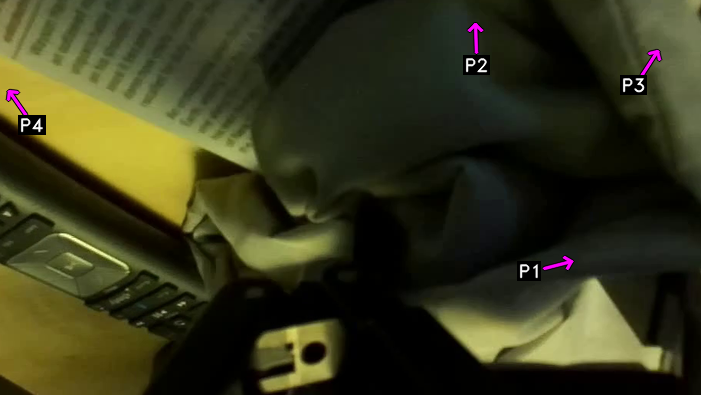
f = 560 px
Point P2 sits 11.8 centimetres from the camera.
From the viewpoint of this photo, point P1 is 11.7 centimetres away.
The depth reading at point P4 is 19.1 centimetres.
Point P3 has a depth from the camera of 10.1 centimetres.
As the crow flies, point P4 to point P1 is 18.1 centimetres.
